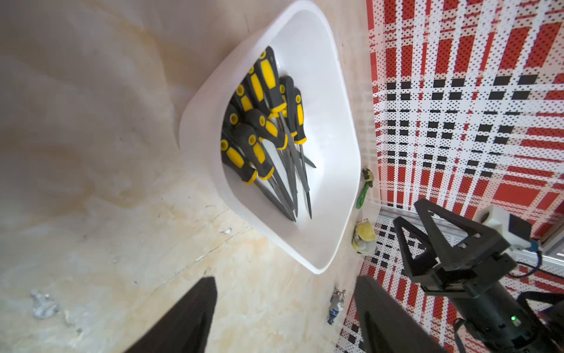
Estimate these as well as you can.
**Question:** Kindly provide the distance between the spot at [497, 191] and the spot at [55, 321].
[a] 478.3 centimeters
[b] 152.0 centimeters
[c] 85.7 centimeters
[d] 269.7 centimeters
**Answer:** c

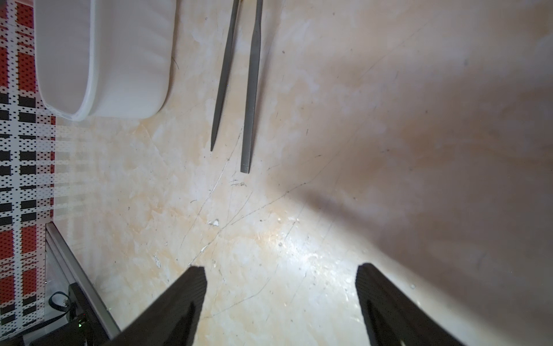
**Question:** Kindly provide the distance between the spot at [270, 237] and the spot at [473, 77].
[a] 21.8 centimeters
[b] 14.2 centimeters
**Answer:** b

